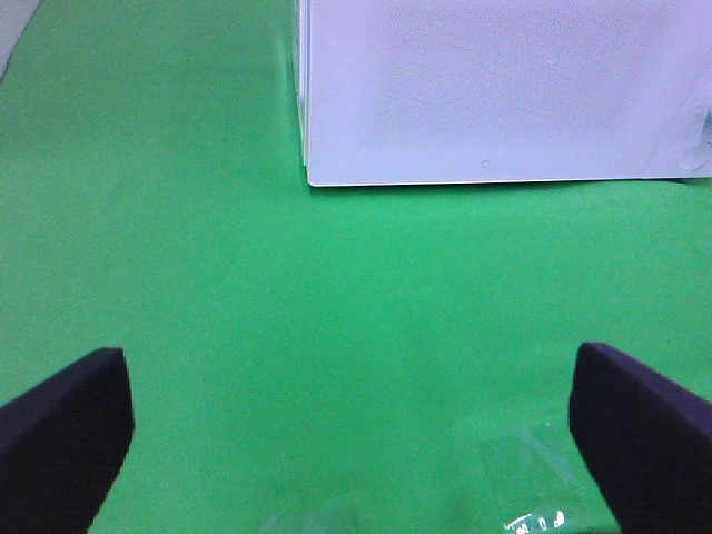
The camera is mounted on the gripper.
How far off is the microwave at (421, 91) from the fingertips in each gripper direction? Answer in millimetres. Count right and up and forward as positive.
(63, 26, 385)
